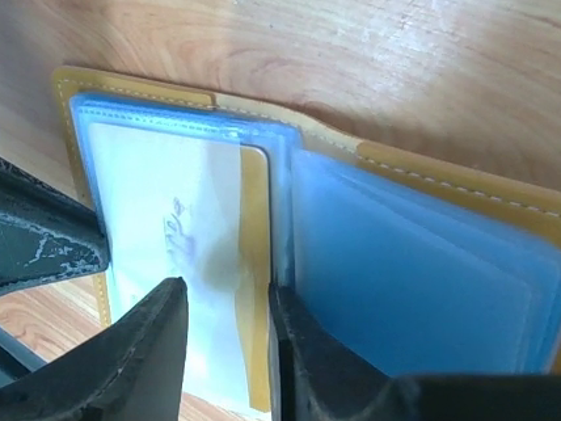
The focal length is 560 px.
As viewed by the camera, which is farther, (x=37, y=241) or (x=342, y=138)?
(x=37, y=241)

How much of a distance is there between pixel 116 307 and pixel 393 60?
12.2 cm

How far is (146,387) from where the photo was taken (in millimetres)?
95

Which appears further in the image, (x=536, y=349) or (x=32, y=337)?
(x=32, y=337)

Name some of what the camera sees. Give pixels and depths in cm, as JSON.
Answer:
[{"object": "white card", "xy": [156, 215], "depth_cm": 15.5}]

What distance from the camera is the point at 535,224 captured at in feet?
0.36

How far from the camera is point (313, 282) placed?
140mm

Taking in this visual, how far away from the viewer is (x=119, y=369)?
0.286 ft

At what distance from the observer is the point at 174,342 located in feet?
0.44

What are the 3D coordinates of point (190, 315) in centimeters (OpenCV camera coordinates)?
(-2.7, 3.1, 16.4)

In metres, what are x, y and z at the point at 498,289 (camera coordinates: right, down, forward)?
(0.044, 0.016, 0.115)

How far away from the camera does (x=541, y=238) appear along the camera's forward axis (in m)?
0.11

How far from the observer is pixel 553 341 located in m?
0.11

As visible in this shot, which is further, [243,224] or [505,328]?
[243,224]

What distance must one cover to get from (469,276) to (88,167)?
109 mm

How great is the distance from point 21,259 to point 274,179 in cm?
7.8

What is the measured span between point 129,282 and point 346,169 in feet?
0.28

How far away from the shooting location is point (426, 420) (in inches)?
1.30
